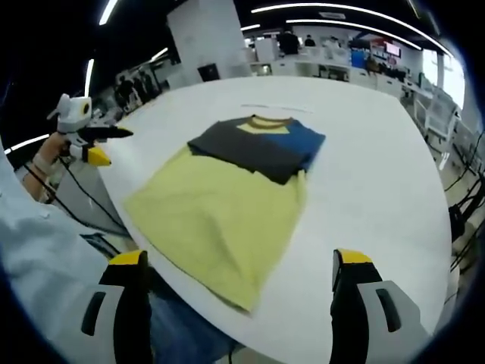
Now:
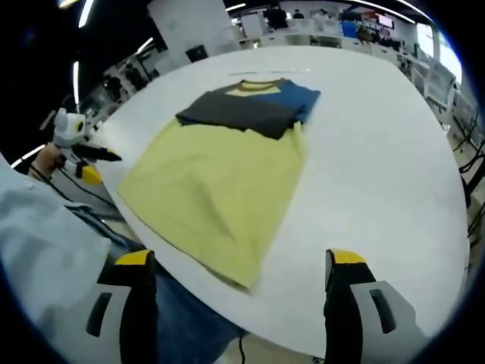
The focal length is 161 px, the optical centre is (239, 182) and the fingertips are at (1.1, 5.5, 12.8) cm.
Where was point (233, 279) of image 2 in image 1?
[234, 302]
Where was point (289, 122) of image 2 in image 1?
[294, 169]
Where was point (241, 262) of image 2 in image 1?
[243, 288]
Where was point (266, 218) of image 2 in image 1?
[267, 255]
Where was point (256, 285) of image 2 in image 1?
[256, 309]
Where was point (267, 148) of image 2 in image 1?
[272, 193]
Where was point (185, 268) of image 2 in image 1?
[192, 290]
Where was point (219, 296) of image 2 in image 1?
[222, 315]
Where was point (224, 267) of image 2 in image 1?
[227, 292]
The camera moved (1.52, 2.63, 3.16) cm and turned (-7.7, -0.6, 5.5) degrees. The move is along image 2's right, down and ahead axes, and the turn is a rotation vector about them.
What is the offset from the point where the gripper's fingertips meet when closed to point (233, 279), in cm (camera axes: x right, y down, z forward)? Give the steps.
In image 1: (234, 302)
Lens distortion: too large to triangulate
Estimated depth ≈ 13.6 cm
Right of the camera ≈ -0.6 cm
Down from the camera ≈ 9.4 cm
From the fingertips = (right, down, depth) − fingertips = (-0.6, 9.4, 13.6) − (1.1, 5.5, 12.8) = (-1.7, 3.9, 0.8) cm
Between the fingers? no
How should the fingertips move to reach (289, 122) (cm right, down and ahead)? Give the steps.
In image 1: (294, 169)
Lens distortion: too large to triangulate
Estimated depth ≈ 23.3 cm
Right of the camera ≈ 7.8 cm
Down from the camera ≈ -9.5 cm
From the fingertips = (right, down, depth) − fingertips = (7.8, -9.5, 23.3) − (1.1, 5.5, 12.8) = (6.7, -15.0, 10.5) cm
Between the fingers? no
